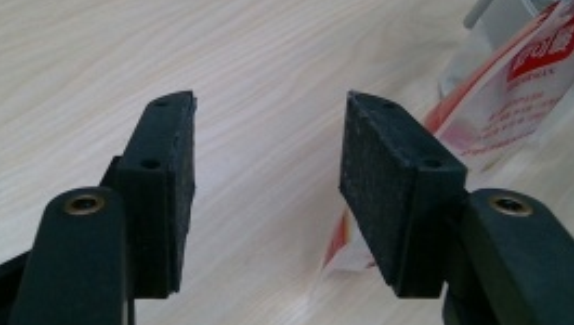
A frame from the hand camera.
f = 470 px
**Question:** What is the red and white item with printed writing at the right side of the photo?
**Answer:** A plastic package

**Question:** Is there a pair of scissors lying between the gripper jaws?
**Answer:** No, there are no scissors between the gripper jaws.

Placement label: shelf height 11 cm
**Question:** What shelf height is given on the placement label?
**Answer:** 11 cm

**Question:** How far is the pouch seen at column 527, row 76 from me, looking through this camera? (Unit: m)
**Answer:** 0.16

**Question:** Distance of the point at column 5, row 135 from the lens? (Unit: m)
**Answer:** 0.28

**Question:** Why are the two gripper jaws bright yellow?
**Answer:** The gripper jaws are not bright yellow; they are black.

